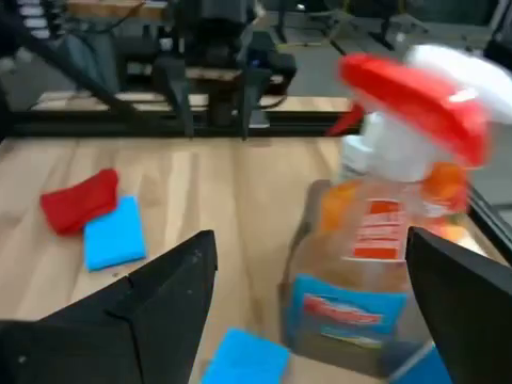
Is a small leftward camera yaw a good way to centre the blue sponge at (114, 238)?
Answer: yes
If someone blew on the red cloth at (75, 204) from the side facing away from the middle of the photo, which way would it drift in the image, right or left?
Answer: right
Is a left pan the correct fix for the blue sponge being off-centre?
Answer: yes
